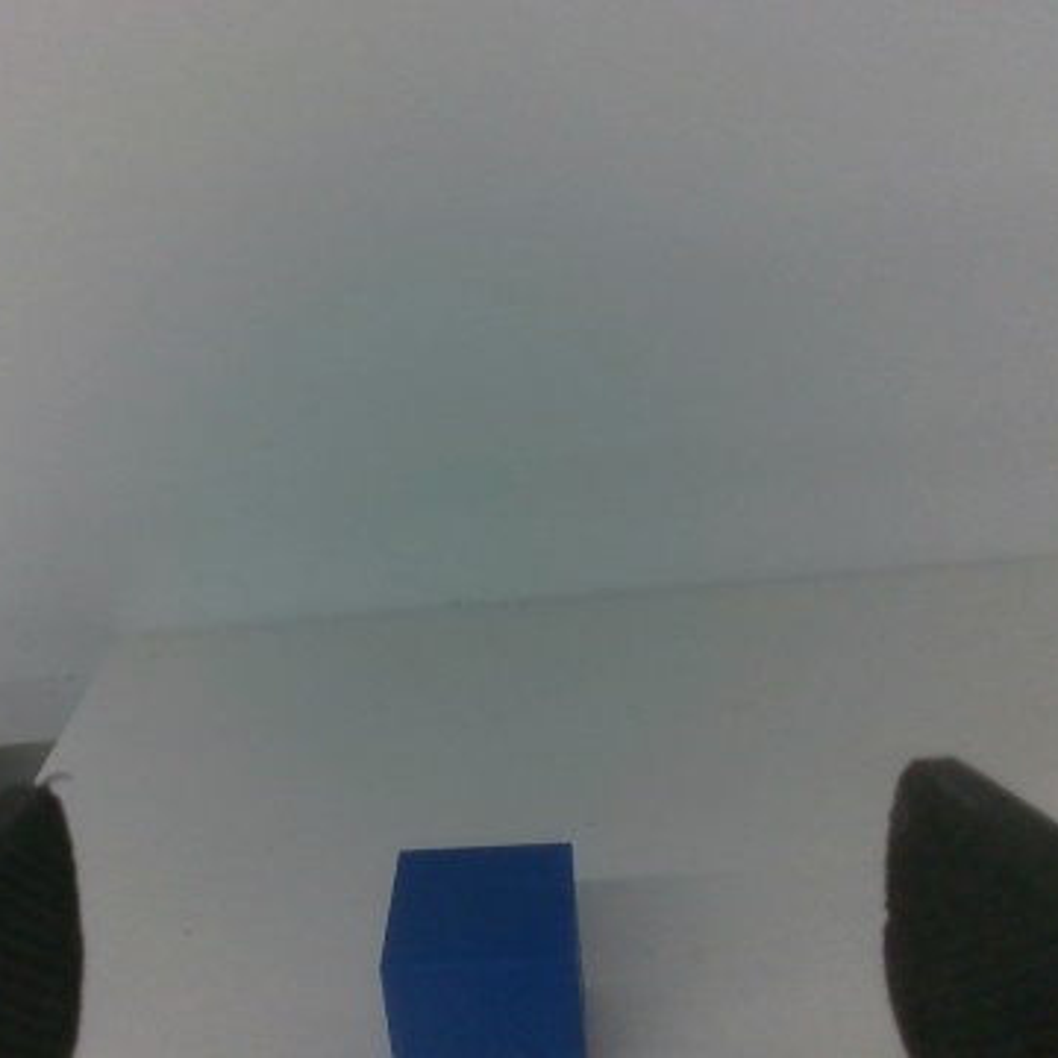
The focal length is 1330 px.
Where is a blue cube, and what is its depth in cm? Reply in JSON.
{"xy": [486, 947], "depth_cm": 34.0}
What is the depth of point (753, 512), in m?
0.627
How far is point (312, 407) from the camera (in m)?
0.613
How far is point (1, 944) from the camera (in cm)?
10.2
